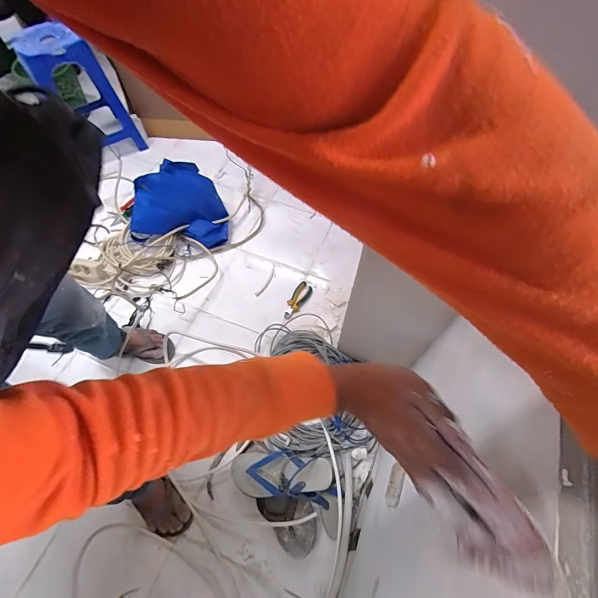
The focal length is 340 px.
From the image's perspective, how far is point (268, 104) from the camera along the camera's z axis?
0.396ft

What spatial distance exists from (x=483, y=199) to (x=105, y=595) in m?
1.163

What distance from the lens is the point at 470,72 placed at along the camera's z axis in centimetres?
11.2

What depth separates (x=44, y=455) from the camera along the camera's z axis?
0.723 feet

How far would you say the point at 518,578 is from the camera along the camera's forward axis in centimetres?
25.2

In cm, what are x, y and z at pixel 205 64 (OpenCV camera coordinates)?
(-3.2, -8.1, 11.7)

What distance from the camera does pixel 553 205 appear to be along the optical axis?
0.122 meters

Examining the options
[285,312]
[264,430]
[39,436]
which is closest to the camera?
[39,436]

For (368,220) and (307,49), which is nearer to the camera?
(307,49)

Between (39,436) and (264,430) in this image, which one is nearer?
(39,436)

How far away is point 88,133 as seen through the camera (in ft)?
0.887

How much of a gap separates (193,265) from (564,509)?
1263 mm

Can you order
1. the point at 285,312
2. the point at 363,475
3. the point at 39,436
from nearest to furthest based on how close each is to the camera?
the point at 39,436
the point at 363,475
the point at 285,312

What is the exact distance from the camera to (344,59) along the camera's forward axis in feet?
0.353

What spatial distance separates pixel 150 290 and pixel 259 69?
1278mm

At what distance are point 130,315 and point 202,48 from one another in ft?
4.140

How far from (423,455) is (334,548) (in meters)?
0.795

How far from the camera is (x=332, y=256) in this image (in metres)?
1.349

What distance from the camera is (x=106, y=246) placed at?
51.01 inches

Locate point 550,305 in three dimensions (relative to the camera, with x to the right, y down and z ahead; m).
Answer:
(0.108, 0.003, 0.146)

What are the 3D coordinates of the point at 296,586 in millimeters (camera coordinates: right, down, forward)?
(-7, 714, 843)

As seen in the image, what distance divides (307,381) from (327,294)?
970mm
